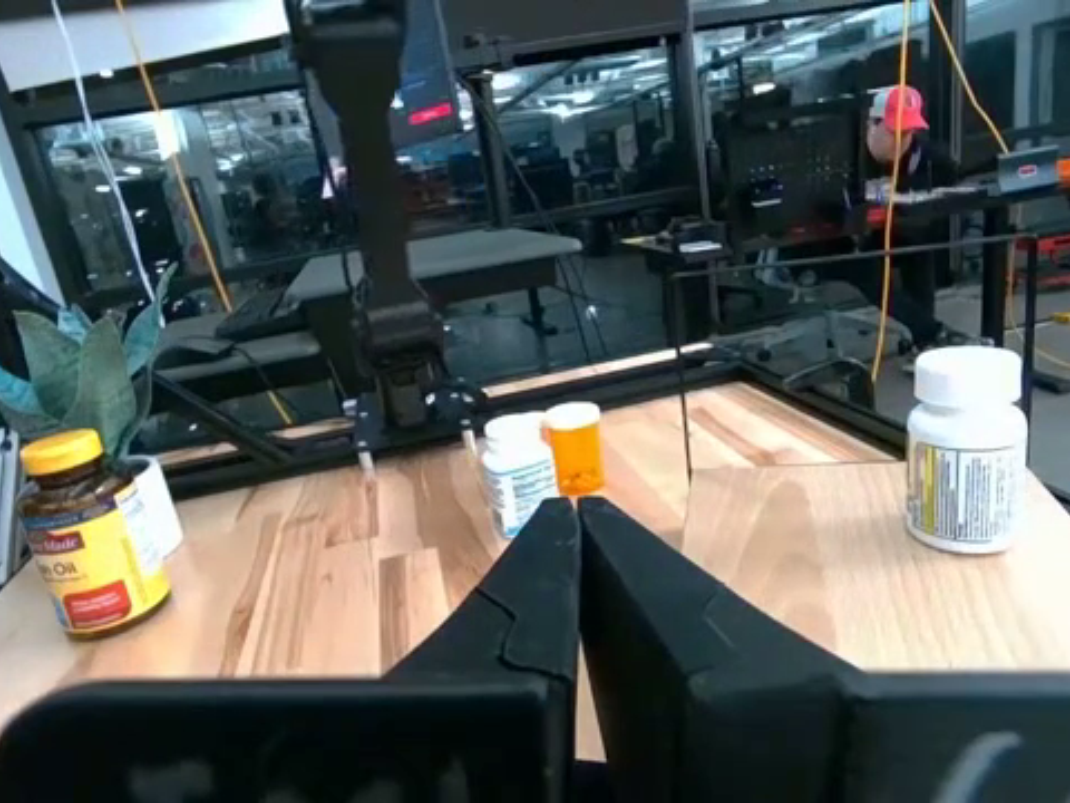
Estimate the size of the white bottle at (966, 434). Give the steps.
True size: about 9.9 cm
Edges: (964, 552), (969, 347)
Apparent size = sqrt((969 - 964)^2 + (552 - 347)^2) = 205 px
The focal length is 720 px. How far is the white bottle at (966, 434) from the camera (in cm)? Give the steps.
Distance = focal length * true size / apparent size = 720 * 9.9 / 205 = 34.8 cm
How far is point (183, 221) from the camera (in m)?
3.288
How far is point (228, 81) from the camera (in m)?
3.160
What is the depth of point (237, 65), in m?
3.156
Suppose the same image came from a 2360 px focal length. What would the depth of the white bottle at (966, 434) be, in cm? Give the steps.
Distance = focal length * true size / apparent size = 2360 * 9.9 / 205 = 114.0 cm
